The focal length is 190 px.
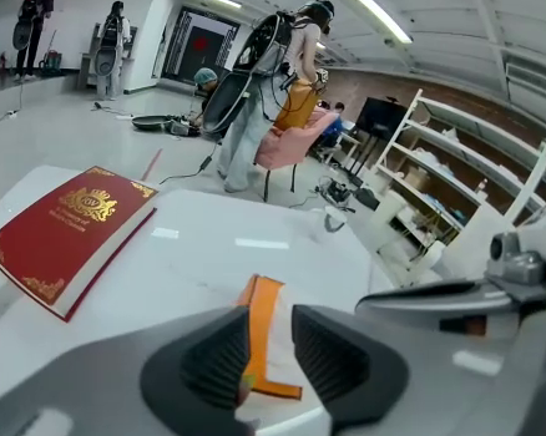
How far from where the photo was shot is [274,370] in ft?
0.56

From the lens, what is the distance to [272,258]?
0.41 m

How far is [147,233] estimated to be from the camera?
1.020ft

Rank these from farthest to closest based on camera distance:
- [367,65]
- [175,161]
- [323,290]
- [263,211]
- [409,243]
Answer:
[367,65] → [409,243] → [175,161] → [263,211] → [323,290]

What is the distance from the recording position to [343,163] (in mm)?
4072

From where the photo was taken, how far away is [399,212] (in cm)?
232.7

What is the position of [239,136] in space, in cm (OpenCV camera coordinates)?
(-24.0, -59.9, 129.2)

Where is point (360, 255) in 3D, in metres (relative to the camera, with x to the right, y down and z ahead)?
(0.282, 0.123, 0.570)

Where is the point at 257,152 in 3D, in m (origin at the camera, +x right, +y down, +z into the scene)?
(-0.119, -0.508, 1.401)

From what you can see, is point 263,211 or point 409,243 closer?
point 263,211

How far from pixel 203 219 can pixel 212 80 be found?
199.8cm

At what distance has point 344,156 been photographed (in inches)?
161.20

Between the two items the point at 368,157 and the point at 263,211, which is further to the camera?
the point at 368,157

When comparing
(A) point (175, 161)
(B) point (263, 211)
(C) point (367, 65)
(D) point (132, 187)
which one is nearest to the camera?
(D) point (132, 187)

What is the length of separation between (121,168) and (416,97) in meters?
3.75

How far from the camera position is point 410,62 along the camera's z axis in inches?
101.35

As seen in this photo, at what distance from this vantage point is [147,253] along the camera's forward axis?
28.3cm

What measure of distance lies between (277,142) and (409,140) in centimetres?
295.1

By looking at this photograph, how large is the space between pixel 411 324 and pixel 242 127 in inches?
54.98

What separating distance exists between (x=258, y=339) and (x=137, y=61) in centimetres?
470.1

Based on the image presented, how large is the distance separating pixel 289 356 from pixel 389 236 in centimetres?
237.6

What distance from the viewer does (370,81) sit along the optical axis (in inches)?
143.06

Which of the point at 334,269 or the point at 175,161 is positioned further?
the point at 175,161
